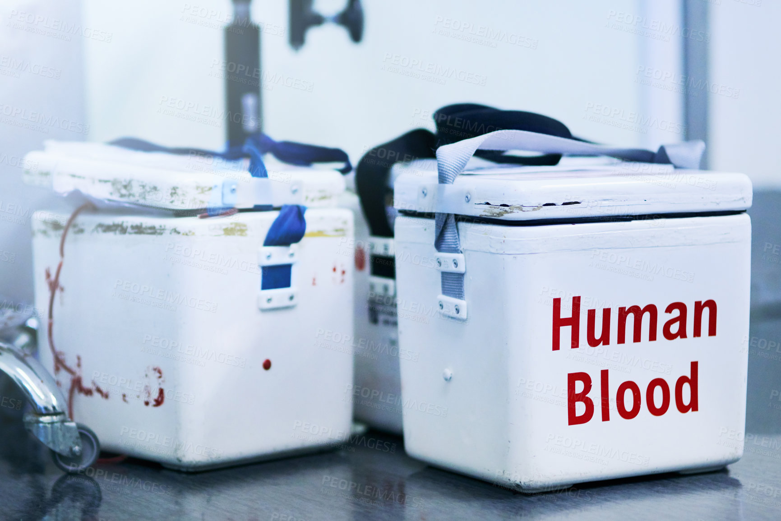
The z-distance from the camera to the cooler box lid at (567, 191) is 101 centimeters.
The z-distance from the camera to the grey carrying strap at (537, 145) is 112 centimeters.
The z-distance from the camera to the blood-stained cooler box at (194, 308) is 109 centimeters.
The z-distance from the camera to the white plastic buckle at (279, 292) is 114 centimeters.
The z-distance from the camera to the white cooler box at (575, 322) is 103 centimeters.
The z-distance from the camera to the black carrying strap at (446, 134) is 116 centimeters.
